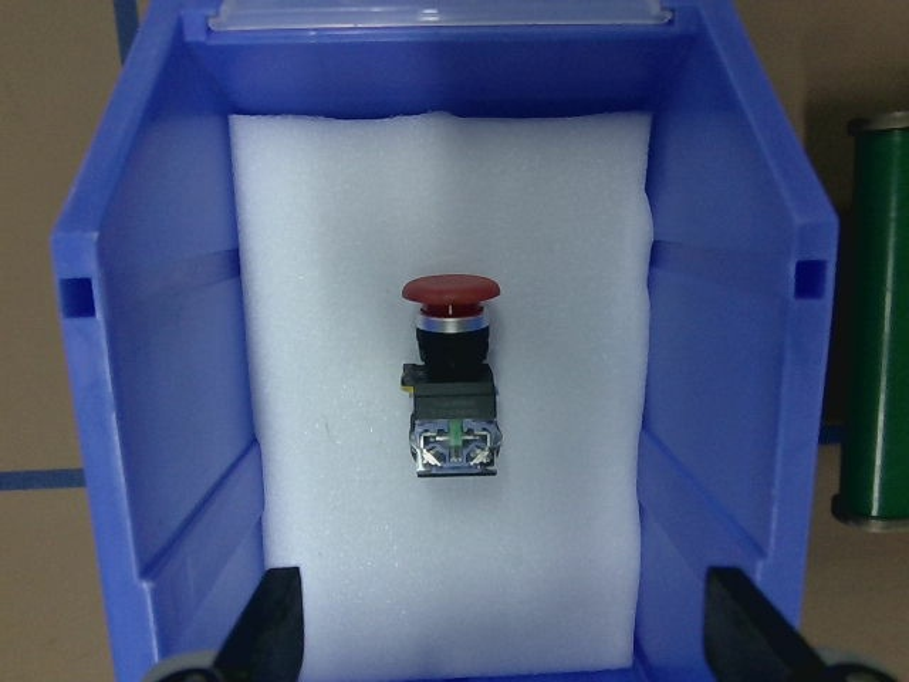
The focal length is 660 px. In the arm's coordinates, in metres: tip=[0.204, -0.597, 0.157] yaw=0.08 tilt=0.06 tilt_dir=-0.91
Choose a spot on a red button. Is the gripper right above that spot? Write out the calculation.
Red button: pixel (446, 294)
Going straight down, the gripper lands at: (483, 447)
Gap right in the image: about -0.013 m
Gap up in the image: about 0.061 m
Image right, in the arm's axes = (cos(yaw), sin(yaw)) = (cos(0.08), sin(0.08)) = (0.997, 0.080)
Image up, in the arm's axes = (-sin(yaw), cos(yaw)) = (-0.080, 0.997)
Move = gap right * image right + gap up * image up = -0.013 * (0.997, 0.080) + 0.061 * (-0.080, 0.997) = (-0.018, 0.060) m
Target = tip + move = (0.204, -0.597) + (-0.018, 0.060) = (0.186, -0.537) m
Distance to move = sqrt((-0.018)^2 + 0.060^2) = 0.063 m
Lined up (within 0.02 m)? 0.063 >= 0.02, so no
